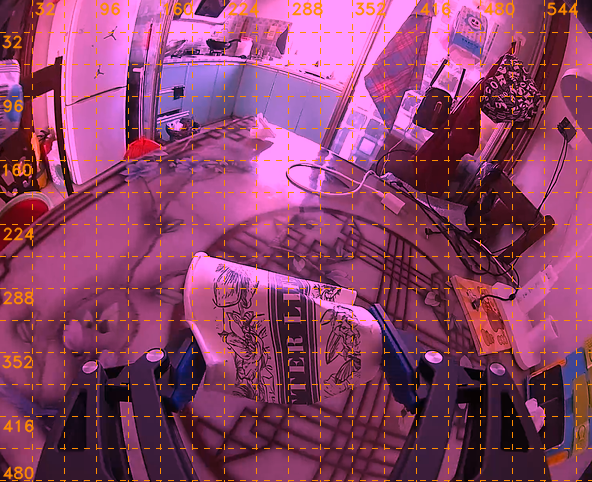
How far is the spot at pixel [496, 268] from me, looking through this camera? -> About 46.3 centimetres.
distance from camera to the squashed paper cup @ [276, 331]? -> About 9.2 centimetres.
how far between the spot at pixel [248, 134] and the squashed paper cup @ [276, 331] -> About 51.3 centimetres.
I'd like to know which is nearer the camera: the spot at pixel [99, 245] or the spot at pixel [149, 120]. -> The spot at pixel [99, 245].
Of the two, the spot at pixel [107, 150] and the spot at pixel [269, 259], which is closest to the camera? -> The spot at pixel [269, 259].
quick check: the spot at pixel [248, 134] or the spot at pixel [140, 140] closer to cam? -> The spot at pixel [248, 134].
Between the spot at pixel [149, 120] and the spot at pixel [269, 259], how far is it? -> About 165.5 centimetres.
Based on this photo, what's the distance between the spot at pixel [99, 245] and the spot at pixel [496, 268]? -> About 78.0 centimetres.
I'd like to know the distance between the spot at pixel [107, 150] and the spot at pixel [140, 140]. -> About 31.9 centimetres.
